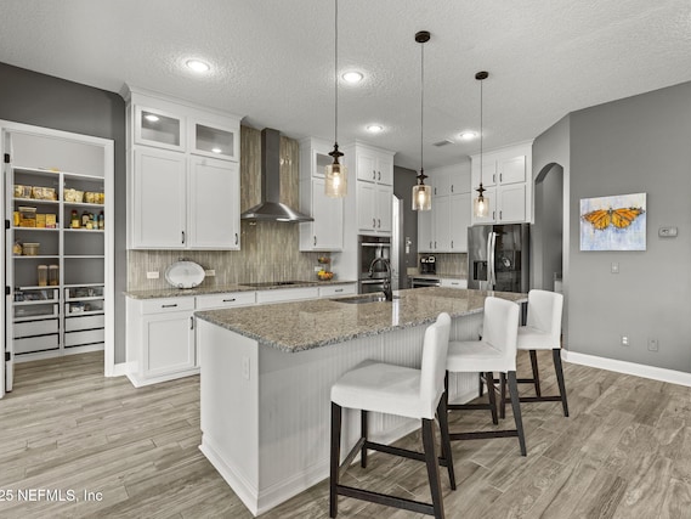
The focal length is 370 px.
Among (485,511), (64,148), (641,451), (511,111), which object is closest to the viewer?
(485,511)

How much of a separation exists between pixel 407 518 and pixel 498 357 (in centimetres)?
101

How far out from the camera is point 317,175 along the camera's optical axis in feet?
16.6

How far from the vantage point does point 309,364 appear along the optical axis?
1.97 m

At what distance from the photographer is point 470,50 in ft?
9.34

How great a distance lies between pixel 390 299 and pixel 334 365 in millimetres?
901

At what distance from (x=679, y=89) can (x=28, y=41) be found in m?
5.57

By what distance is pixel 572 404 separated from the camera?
3.02 metres

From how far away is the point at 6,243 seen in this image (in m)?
3.35

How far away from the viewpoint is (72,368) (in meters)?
4.09

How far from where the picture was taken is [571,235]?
4177 mm

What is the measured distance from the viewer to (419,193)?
2842 mm

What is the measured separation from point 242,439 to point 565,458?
1912 mm

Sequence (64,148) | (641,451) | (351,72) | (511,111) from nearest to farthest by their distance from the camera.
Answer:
(641,451)
(351,72)
(511,111)
(64,148)

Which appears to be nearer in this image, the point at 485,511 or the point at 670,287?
the point at 485,511

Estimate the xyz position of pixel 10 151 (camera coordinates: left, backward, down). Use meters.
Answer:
(3.02, -3.45, -0.98)

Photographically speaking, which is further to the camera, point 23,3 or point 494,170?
point 494,170

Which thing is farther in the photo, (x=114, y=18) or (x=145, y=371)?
(x=145, y=371)

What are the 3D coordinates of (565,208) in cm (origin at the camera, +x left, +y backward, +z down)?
(-257, -426, -60)

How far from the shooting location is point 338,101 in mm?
3865

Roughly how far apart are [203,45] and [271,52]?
0.50m

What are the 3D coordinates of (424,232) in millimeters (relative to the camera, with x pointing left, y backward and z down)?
(-1464, -6816, -495)

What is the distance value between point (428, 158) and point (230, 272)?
365cm
